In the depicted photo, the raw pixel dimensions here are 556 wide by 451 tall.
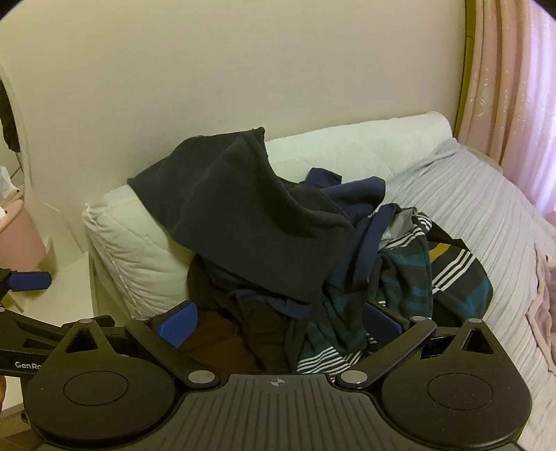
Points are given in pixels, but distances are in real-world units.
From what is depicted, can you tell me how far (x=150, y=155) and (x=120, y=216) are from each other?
0.171 m

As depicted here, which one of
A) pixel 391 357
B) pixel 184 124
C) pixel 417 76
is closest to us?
pixel 391 357

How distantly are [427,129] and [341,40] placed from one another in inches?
16.34

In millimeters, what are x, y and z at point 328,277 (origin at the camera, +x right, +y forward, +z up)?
(82, 401, -57)

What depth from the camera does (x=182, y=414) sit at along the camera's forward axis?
4.3cm

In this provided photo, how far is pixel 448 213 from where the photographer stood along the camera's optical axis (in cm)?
51.6

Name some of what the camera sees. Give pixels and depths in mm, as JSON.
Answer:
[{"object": "grey striped bedspread", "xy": [487, 214], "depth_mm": 472}, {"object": "cream wall", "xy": [243, 69], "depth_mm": 485}, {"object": "dark charcoal garment", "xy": [250, 226], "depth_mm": 391}, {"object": "brown garment", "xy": [222, 343], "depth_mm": 419}, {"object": "white pillow", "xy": [139, 256], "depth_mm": 425}]

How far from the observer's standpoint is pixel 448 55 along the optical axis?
75.0 cm

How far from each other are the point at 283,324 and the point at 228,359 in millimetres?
111

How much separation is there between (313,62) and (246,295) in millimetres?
585

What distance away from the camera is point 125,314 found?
62.0 cm

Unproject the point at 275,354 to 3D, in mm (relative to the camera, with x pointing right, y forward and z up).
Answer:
(-3, 393, -182)

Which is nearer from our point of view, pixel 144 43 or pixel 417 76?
pixel 144 43

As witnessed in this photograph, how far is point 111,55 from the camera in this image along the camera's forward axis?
12.74 inches

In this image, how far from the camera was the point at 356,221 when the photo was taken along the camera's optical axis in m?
0.465

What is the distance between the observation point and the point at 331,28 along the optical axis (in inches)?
19.79

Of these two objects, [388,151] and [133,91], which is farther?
[388,151]

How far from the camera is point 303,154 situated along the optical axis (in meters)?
0.549
